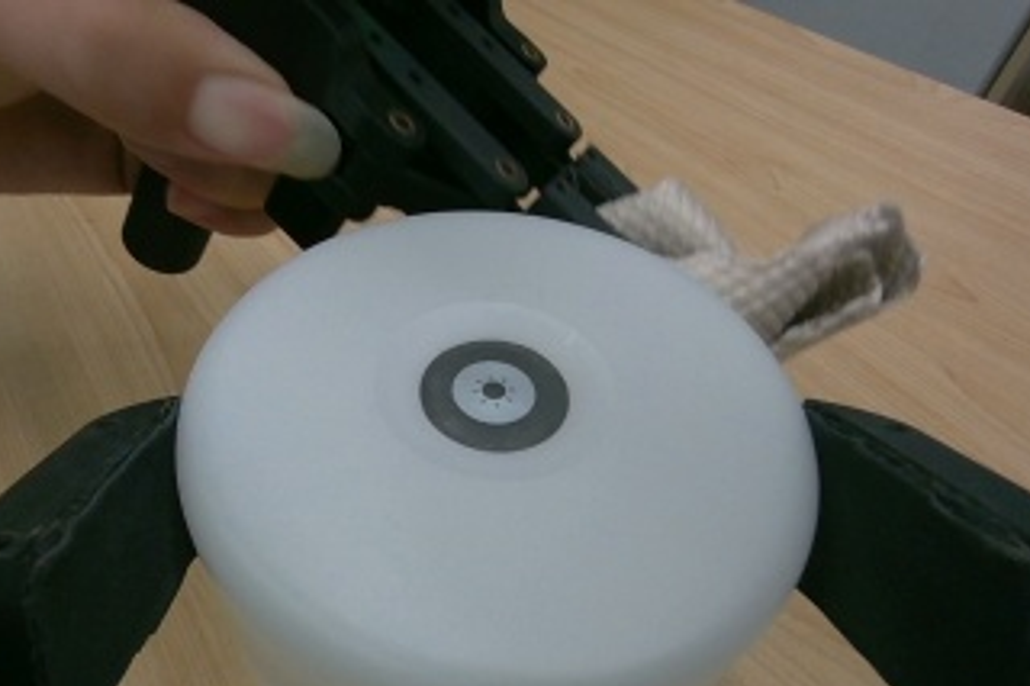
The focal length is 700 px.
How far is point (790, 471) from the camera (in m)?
0.075
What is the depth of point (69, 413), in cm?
24.3
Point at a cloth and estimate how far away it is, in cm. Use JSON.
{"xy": [803, 294], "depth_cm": 12.3}
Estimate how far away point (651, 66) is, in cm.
43.8
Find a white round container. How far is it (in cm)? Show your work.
Location: (497, 478)
Edge pixels: (181, 492), (815, 492)
Size in pixels = 815 - 181 = 634 px
True size ≈ 6.9 cm
Depth = focal length × true size / size in pixels = 700 × 6.9 / 634 = 7.6 cm
